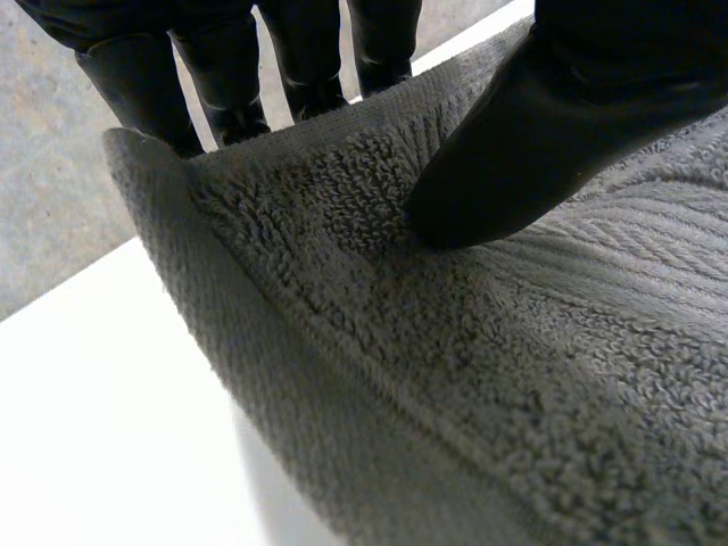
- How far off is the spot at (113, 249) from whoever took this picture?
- Approximately 509 millimetres
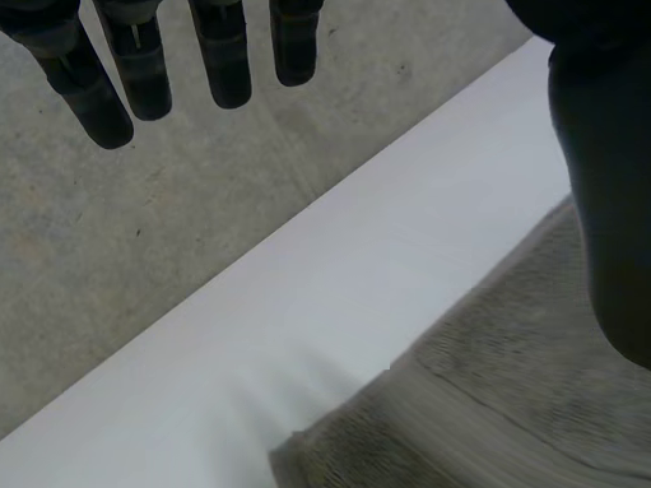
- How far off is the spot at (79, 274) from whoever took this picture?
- Approximately 556 millimetres
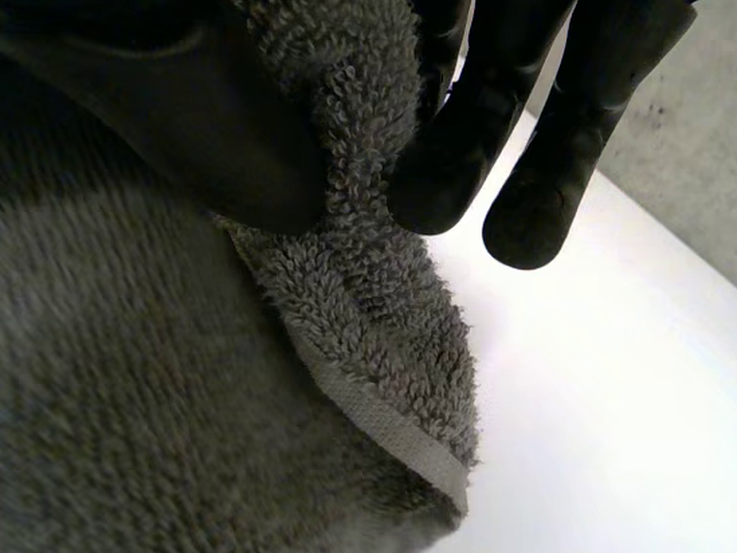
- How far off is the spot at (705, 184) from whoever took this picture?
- Approximately 496 millimetres
